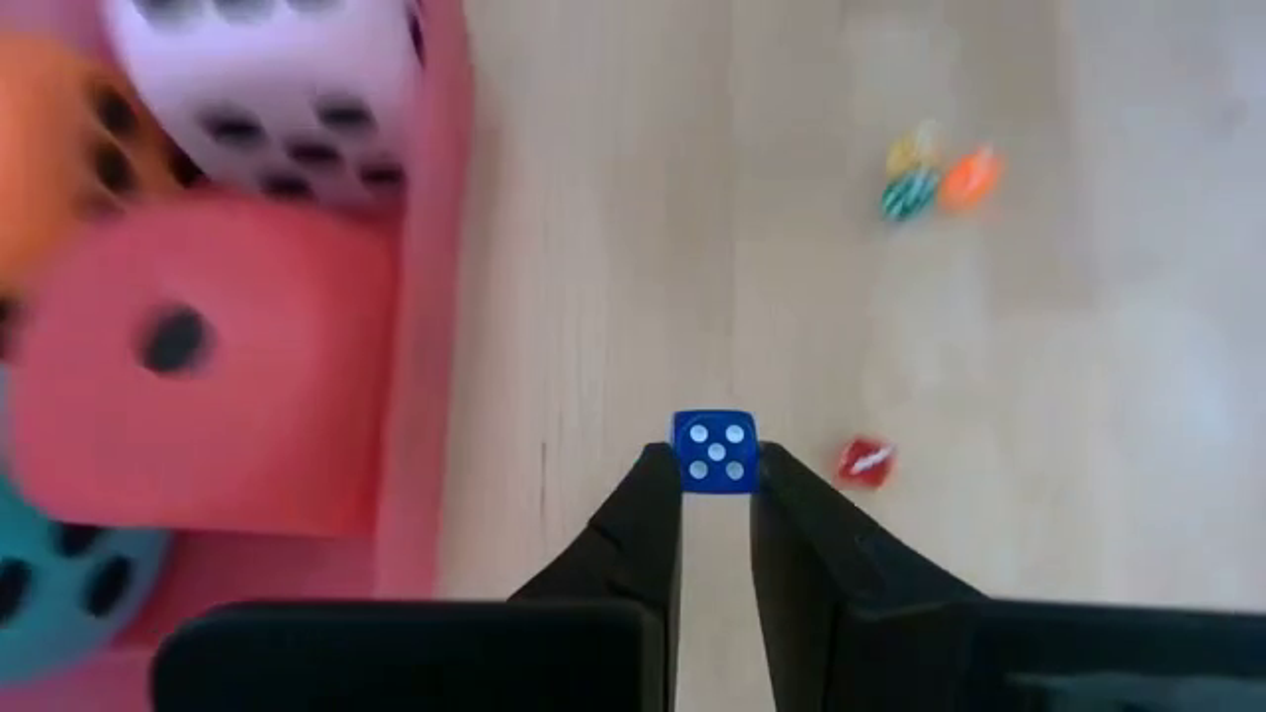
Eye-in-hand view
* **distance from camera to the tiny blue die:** 10.4 centimeters
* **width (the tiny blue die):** 1.3 centimeters
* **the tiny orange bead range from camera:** 24.5 centimeters
